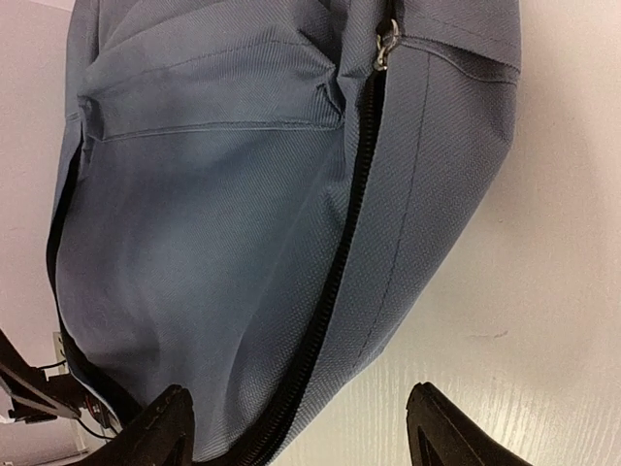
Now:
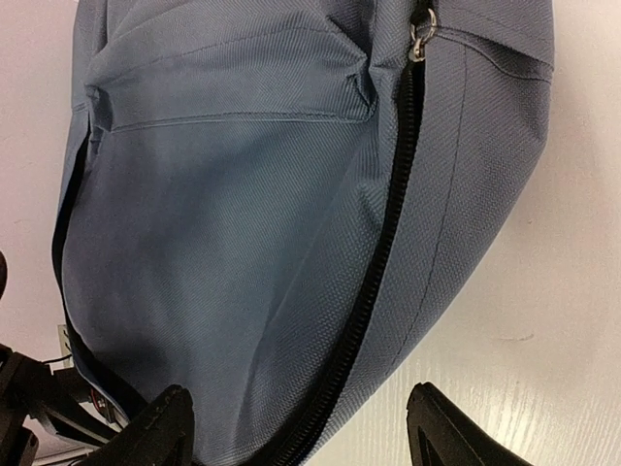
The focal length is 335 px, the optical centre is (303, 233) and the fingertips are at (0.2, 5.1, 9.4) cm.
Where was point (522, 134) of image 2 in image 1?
[486, 135]
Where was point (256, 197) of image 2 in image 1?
[237, 202]
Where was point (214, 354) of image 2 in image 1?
[199, 353]
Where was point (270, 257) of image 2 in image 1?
[249, 258]
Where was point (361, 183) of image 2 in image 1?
[327, 187]
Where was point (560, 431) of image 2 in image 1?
[547, 426]
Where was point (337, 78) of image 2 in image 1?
[308, 87]
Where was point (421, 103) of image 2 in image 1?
[380, 109]
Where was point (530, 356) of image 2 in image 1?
[507, 353]
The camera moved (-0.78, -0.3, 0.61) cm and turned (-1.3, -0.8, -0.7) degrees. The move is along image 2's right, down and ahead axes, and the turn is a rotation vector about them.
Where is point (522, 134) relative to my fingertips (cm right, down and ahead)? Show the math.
Same point in image 1: (486, 135)
Lens distortion: too large to triangulate
Depth by eye ~ 9.6 cm
Right of the camera ~ 7.6 cm
Down from the camera ~ -3.4 cm
From the fingertips = (right, down, depth) - fingertips = (7.6, -3.4, 9.6) - (0.2, 5.1, 9.4) = (7.4, -8.5, 0.2) cm
Between the fingers? no
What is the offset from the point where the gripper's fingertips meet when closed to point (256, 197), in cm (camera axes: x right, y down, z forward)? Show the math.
Same point in image 1: (237, 202)
Lens distortion: small
Without the rotation = (237, 202) rotated by (1.3, 0.8, 0.7) degrees = (242, 194)
Parallax in x = 242 - 256 = -14 px
Pixels from centre = 242 - 303 = -61 px
Depth = (focal length * move right - pixels from centre * move ahead) / parallax = (335 * (-0.78) - (-61) * 0.61) / (-14) = (-261.3 - (-37.21)) / (-14) = -224.09 / (-14) = 16.0 cm
Right of the camera = (x - centre x) * depth / focal length = (256 - 303) * 16.0 / 335 = -2.2 cm
Down from the camera = (y - centre y) * depth / focal length = (197 - 233) * 16.0 / 335 = -1.7 cm
From the fingertips = (right, down, depth) - fingertips = (-2.2, -1.7, 16.0) - (0.2, 5.1, 9.4) = (-2.4, -6.8, 6.6) cm
Between the fingers? no
